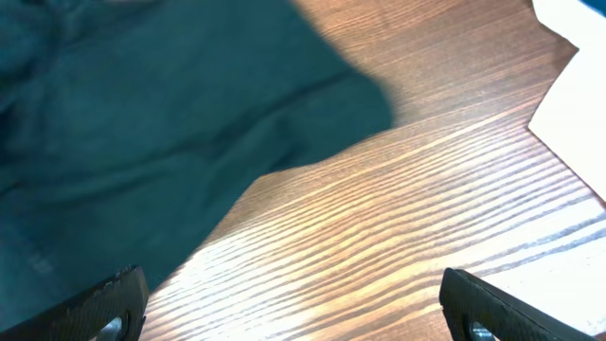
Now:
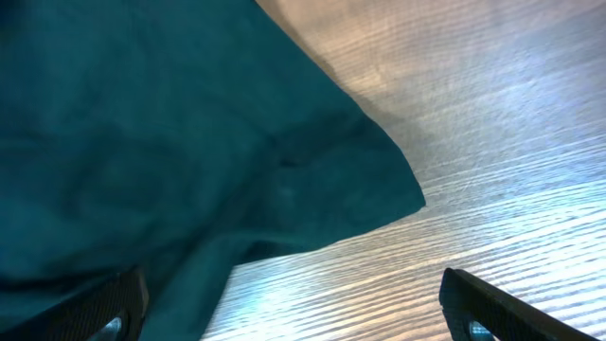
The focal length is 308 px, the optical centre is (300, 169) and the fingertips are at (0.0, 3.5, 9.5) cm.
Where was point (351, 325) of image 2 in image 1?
[344, 211]
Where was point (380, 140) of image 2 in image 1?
[357, 81]
